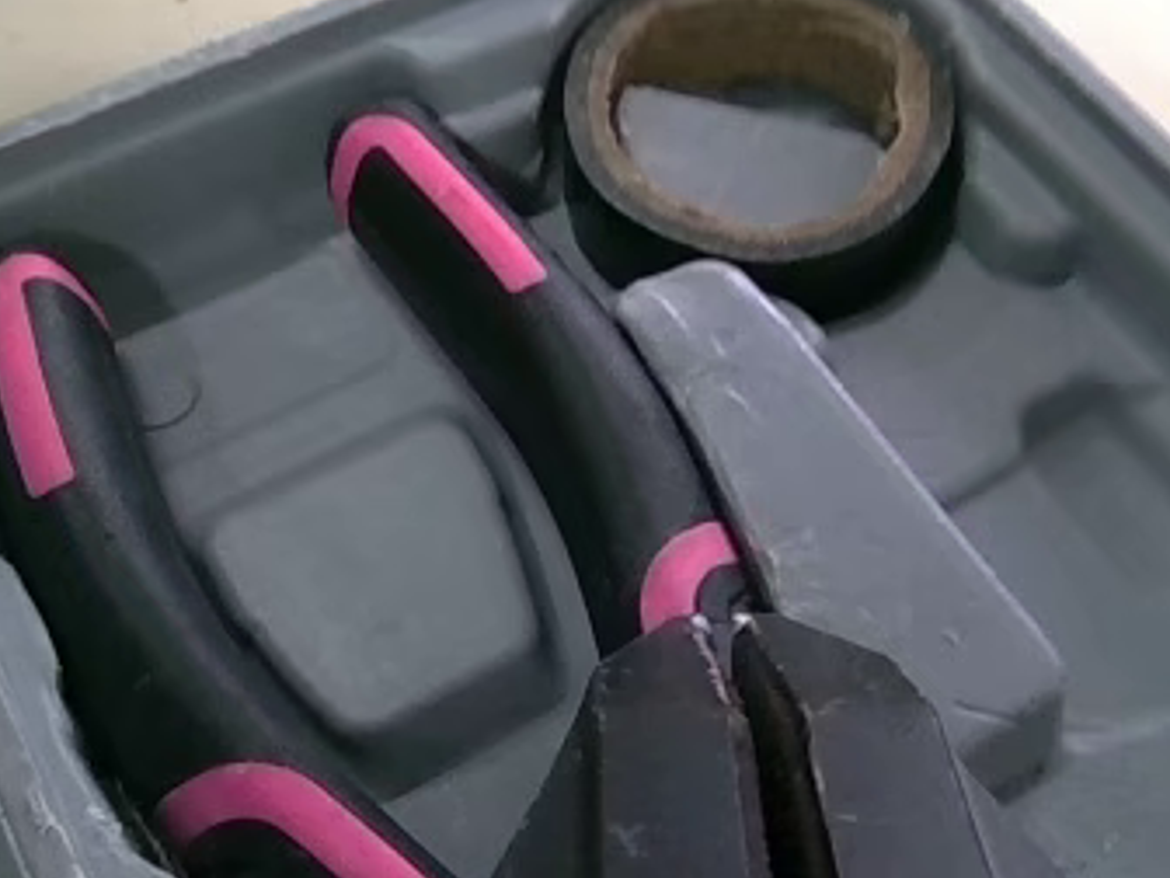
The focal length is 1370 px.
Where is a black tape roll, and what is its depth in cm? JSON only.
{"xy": [726, 36], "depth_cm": 15.0}
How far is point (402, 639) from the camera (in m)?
0.120
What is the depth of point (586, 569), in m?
0.121
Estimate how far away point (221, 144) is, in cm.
13.8
